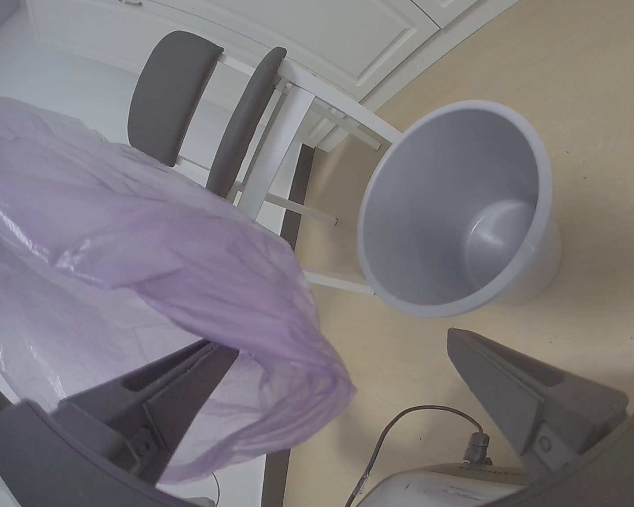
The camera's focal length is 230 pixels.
[request] Are the camera and pixel (286,92) separated by more than 50cm?
[reply] No
[request] depth of pixel (422,193)
I need it in cm.
[reply] 31.7cm
[request] Judging by depth only, is pixel (365,176) nearer to the viewer than pixel (310,260)?
[reply] Yes
[request] For this image, determine the depth of pixel (515,171). I need it in cm.
[reply] 21.0cm
[request] 70cm: is pixel (471,236) farther than that from the camera?
[reply] No
[request] what depth is pixel (426,384) at
I need it in cm.
[reply] 39.3cm
[request] Let me check the distance from pixel (422,193) to pixel (365,176). I need it in cm.
[reply] 49.0cm
[request] How distant is pixel (286,92) from pixel (426,384) (cm)?
[reply] 57.0cm
